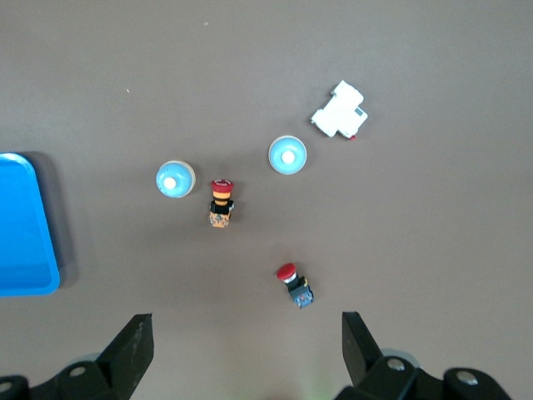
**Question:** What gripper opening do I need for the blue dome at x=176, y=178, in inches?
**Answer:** 2.5 inches

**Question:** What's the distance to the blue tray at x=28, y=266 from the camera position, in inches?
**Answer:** 24.1 inches

